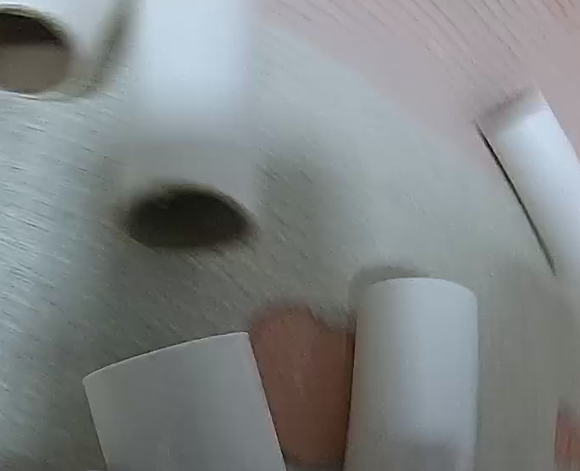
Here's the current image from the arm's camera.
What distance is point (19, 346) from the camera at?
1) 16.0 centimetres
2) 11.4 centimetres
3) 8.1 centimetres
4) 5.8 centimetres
2
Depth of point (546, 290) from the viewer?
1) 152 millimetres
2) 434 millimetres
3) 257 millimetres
3
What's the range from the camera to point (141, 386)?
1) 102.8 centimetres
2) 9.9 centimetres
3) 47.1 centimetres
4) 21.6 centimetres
2
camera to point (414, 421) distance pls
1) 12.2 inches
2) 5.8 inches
2
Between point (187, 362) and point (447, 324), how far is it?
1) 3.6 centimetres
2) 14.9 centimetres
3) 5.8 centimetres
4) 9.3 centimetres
4
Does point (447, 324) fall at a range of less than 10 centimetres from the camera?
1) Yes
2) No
2
